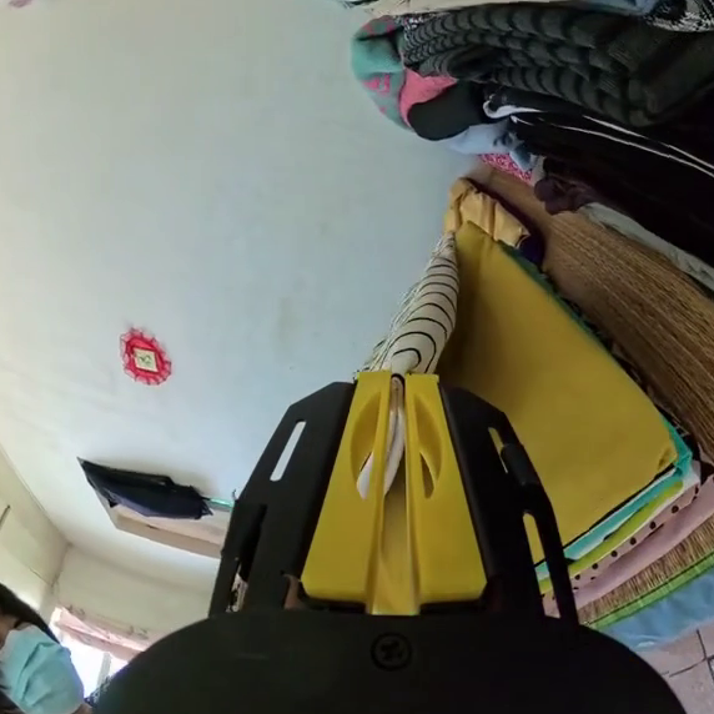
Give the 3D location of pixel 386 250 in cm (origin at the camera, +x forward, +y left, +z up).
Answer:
(108.6, -8.8, 33.6)

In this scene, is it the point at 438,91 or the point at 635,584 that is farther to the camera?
the point at 438,91

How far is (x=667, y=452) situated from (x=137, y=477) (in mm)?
2310

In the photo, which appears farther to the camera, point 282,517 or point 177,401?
point 177,401

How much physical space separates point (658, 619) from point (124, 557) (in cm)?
406.9

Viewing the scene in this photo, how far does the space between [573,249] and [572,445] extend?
1.446 feet

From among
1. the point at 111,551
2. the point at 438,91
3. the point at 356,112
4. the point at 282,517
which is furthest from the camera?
the point at 111,551

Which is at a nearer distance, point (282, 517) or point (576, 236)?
point (282, 517)

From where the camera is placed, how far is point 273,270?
1129 millimetres

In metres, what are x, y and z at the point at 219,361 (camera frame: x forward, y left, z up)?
(1.337, 0.542, -0.012)

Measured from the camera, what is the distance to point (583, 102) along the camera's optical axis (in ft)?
0.532

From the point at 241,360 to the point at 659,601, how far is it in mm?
1362

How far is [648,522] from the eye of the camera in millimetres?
200

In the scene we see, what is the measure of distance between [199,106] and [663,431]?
3.982 ft

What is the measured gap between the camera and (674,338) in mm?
276

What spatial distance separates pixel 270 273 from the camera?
1.135 m

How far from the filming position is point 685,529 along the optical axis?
7.83 inches

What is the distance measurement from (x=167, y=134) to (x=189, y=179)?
16.3 centimetres

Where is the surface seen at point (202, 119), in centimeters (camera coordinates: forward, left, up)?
(86.1, 46.5, 69.5)

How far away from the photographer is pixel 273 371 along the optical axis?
53.66 inches

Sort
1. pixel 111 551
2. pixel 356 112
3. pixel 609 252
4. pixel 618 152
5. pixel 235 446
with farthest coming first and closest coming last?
pixel 111 551 > pixel 235 446 > pixel 356 112 > pixel 609 252 > pixel 618 152

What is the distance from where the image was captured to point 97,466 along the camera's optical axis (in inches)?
71.45

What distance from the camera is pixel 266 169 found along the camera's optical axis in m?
0.950
